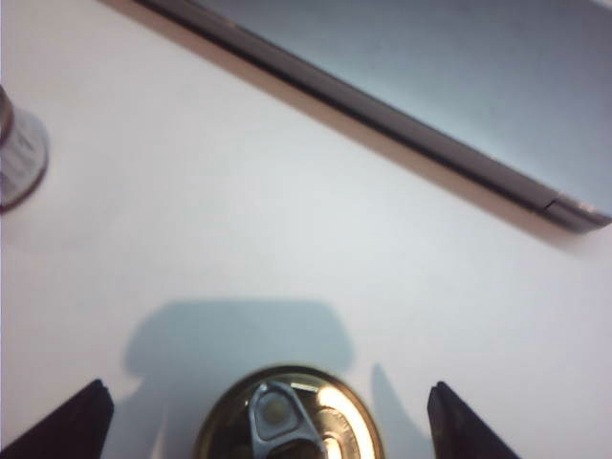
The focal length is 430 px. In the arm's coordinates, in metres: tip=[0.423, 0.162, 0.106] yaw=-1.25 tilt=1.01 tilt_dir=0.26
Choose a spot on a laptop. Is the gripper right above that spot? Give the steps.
Laptop: at (495, 86)
Spot straight below the gripper: (268, 415)
Offset right in the image ≈ 0.097 m
Offset up in the image ≈ 0.144 m
Image right, in the arm's axes = (cos(yaw), sin(yaw)) = (cos(-1.25), sin(-1.25)) = (0.315, -0.949)
Image up, in the arm's axes = (-sin(yaw), cos(yaw)) = (0.949, 0.315)
Move = offset right × image right + offset up × image up = 0.097 × (0.315, -0.949) + 0.144 × (0.949, 0.315) = (0.167, -0.047) m
New position = tip + move = (0.423, 0.162) + (0.167, -0.047) = (0.590, 0.115) m
Length of the move = √(0.167² + (-0.047)²) = 0.173 m
Lined up (within 0.02 m)? 0.173 ≥ 0.02, so no
